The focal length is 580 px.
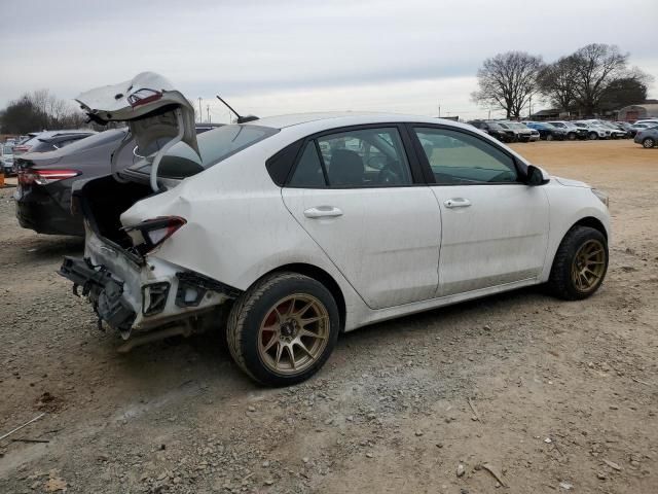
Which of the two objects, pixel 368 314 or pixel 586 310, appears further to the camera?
pixel 586 310

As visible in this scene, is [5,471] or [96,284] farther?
[96,284]

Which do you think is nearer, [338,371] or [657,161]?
[338,371]

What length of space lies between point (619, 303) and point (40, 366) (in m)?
4.53

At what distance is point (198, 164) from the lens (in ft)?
11.2

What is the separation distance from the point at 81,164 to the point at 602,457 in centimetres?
598

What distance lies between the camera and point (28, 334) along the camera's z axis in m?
4.44

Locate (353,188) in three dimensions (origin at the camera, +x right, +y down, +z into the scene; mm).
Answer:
(153, -369, 3654)

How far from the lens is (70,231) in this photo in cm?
653

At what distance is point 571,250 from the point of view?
4730mm

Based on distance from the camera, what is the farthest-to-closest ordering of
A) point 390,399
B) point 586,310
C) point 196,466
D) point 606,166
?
point 606,166 > point 586,310 > point 390,399 > point 196,466

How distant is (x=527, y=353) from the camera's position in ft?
12.9

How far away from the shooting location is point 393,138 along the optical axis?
3.97 m

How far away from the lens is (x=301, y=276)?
3.41m

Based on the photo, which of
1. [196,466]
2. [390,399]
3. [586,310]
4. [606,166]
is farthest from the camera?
[606,166]

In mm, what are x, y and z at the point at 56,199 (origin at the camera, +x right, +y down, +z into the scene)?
(-3032, -531, 6395)

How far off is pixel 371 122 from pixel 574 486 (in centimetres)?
247

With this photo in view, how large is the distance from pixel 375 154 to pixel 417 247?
684mm

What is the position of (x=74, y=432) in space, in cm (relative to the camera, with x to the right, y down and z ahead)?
(-137, 100, 309)

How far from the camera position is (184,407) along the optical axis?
332cm

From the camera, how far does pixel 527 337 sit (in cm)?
420

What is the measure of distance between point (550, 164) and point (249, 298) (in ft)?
69.5

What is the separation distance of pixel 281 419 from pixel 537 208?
2625 mm
